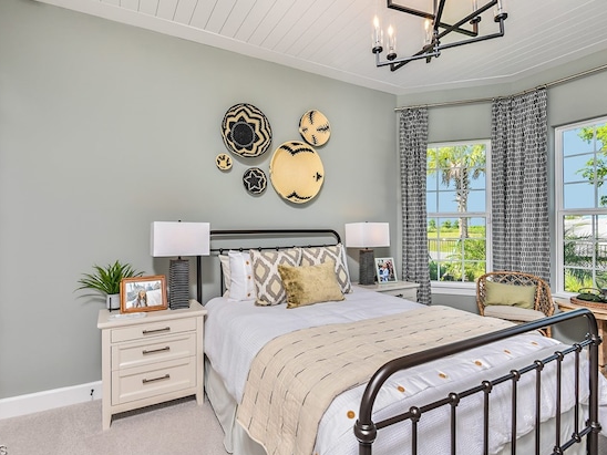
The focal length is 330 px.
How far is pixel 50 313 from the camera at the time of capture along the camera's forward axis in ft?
7.73

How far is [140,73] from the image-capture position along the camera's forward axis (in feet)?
8.79

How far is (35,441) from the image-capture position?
1.96 meters

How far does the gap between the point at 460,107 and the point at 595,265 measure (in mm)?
2134

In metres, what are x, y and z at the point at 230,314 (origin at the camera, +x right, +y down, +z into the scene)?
(-0.51, 0.61, 2.29)

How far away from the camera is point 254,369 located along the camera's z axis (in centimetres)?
168

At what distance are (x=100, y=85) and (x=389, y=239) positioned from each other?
318 cm

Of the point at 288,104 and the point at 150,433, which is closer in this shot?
the point at 150,433

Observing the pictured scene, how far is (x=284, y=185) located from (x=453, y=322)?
6.42 ft

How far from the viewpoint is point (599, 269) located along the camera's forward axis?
3388mm

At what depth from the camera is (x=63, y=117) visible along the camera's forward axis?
94.6 inches

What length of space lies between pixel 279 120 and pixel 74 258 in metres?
2.20

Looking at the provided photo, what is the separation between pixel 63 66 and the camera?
240 centimetres

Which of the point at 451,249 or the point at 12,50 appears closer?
the point at 12,50

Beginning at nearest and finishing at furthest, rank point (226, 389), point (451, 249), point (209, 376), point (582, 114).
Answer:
point (226, 389) → point (209, 376) → point (582, 114) → point (451, 249)

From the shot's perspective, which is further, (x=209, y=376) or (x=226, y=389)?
(x=209, y=376)

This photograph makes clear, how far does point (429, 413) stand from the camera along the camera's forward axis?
124 centimetres

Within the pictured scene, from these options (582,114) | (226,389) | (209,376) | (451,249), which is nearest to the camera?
(226,389)

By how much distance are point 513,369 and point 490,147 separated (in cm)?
314

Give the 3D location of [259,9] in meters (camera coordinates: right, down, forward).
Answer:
(-0.34, -1.66, 2.51)

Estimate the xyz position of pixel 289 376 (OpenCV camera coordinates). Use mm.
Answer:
(-63, 644, 1430)

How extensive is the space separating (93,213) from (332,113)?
2580mm

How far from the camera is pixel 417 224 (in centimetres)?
406
